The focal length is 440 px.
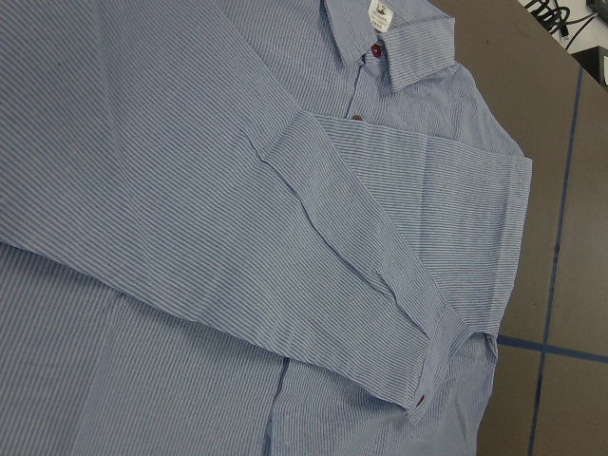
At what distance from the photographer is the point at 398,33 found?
16.10 inches

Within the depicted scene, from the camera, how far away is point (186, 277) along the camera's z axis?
0.962ft

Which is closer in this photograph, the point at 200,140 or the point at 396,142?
the point at 200,140

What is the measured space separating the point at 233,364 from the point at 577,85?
616mm

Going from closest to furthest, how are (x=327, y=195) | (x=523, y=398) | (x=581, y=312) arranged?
(x=327, y=195) < (x=523, y=398) < (x=581, y=312)

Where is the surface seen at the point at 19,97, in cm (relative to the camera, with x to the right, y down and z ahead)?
(-15.6, -7.3, 24.0)

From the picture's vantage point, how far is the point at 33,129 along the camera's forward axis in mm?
244

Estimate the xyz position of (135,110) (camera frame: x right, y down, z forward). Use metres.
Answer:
(-0.105, -0.075, 0.276)

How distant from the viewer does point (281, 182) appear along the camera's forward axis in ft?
1.100

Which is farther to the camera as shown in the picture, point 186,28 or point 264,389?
point 264,389

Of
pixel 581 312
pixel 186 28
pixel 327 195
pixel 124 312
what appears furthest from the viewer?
pixel 581 312

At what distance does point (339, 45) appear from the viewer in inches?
14.50

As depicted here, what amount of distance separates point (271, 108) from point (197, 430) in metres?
0.234

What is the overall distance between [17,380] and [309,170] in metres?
0.233

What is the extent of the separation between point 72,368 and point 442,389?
0.343 m

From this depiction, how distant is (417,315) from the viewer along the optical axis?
0.421 metres

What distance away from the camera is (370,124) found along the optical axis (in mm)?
388

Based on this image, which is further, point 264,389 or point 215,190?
point 264,389

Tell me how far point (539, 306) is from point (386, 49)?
0.381m

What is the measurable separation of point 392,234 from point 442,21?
0.220 metres

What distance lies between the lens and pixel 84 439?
25.7 cm

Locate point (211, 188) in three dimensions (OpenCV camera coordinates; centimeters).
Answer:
(-6.4, -2.9, 30.3)

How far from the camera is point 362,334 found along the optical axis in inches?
14.98
